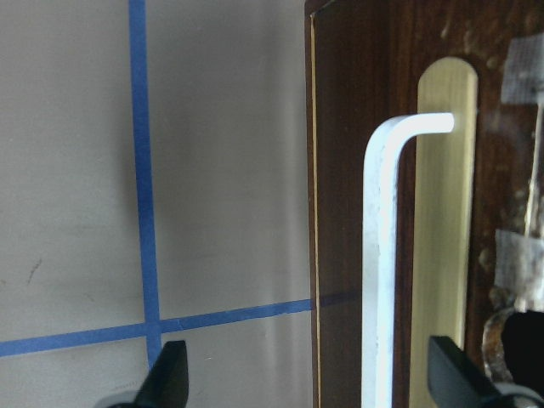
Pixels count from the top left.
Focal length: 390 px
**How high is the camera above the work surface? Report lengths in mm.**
278 mm.

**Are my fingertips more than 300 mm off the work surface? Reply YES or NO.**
NO.

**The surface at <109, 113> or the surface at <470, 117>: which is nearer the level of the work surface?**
The surface at <109, 113>.

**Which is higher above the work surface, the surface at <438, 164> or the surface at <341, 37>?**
The surface at <438, 164>.

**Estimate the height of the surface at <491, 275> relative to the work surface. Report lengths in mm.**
178 mm.

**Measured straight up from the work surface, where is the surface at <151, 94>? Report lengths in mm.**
0 mm.

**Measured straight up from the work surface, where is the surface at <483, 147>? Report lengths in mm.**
171 mm.

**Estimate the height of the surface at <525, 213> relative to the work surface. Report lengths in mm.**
189 mm.

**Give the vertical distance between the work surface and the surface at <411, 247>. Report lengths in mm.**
136 mm.

